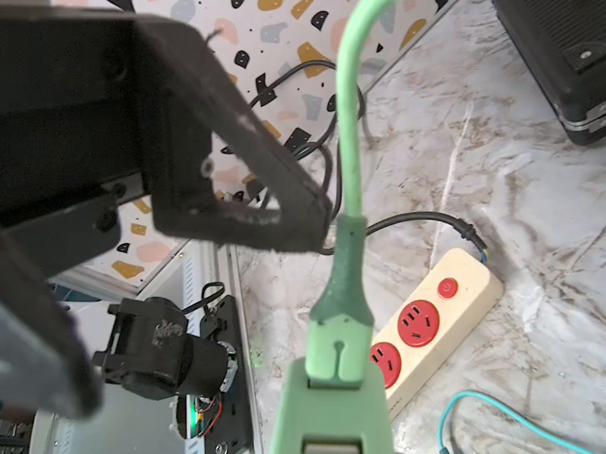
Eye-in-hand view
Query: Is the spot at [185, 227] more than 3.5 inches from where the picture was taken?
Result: yep
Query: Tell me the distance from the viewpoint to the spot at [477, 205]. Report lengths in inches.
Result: roughly 13 inches
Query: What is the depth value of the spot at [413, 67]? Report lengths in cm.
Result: roughly 49 centimetres
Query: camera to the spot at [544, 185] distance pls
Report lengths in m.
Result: roughly 0.30 metres
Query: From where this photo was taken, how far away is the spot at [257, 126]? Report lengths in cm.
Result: roughly 11 centimetres
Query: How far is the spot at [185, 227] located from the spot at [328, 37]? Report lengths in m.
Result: roughly 0.51 metres
